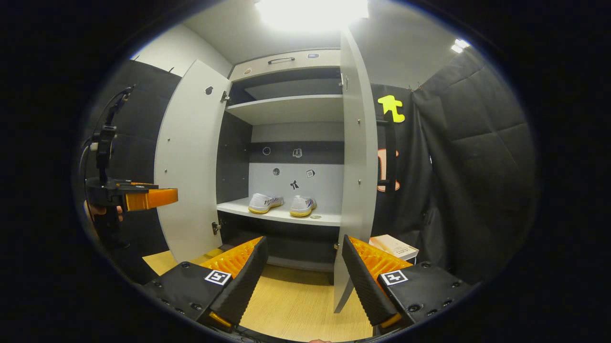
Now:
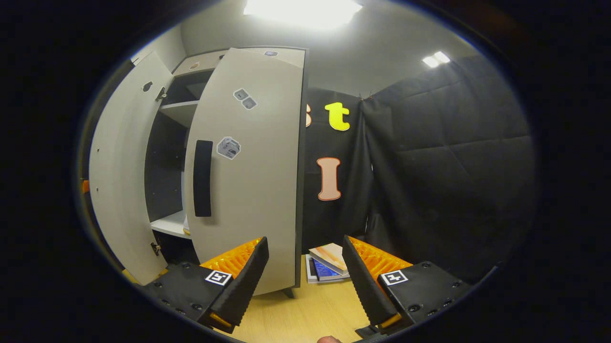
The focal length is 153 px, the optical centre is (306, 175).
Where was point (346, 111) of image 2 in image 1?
[399, 103]
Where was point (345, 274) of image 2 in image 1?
hidden
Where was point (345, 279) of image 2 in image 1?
hidden
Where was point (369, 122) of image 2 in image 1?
[422, 113]
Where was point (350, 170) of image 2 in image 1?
[409, 161]
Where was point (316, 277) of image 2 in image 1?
hidden
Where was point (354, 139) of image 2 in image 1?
[411, 130]
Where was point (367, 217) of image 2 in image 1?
[425, 211]
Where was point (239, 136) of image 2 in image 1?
moved
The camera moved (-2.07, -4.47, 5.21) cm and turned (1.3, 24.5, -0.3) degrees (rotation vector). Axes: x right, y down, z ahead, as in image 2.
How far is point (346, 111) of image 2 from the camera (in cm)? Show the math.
In image 1: (399, 103)
Lens distortion: too large to triangulate
Depth ≈ 110.1 cm
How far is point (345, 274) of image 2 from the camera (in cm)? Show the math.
In image 1: hidden, so can't triangulate
Depth ≈ 50.7 cm
